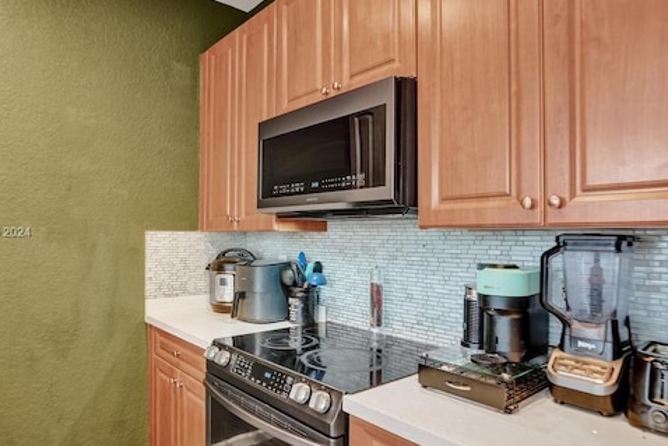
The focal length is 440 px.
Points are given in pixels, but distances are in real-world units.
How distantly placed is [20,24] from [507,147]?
213 cm

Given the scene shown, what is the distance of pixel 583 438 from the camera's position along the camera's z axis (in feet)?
3.20

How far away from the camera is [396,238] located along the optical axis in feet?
6.18

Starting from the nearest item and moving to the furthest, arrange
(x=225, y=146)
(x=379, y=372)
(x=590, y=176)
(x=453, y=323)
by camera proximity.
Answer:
1. (x=590, y=176)
2. (x=379, y=372)
3. (x=453, y=323)
4. (x=225, y=146)

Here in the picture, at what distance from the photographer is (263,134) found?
1946mm

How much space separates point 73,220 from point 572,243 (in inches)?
81.4

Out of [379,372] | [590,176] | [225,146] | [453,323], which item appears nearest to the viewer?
[590,176]

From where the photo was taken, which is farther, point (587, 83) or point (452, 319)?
point (452, 319)

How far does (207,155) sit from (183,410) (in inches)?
52.1

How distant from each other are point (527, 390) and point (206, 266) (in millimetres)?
1901

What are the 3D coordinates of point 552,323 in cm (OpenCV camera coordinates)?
(68, 32, 146)

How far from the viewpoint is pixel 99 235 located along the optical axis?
215 cm

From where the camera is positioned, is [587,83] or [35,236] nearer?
[587,83]

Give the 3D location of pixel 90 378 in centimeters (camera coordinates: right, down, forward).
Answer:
(-122, 77, 211)

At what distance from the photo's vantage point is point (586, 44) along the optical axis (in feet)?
3.53

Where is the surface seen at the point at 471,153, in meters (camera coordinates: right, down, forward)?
(0.38, -0.19, 1.27)

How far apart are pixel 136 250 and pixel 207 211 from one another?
433 millimetres

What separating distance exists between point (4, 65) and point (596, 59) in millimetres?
2236

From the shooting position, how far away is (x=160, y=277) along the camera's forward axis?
2.37 meters

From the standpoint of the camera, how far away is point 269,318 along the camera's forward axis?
6.79 feet

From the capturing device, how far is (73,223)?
2.06 metres

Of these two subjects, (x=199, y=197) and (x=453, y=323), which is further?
(x=199, y=197)

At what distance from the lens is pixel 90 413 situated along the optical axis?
2.10m
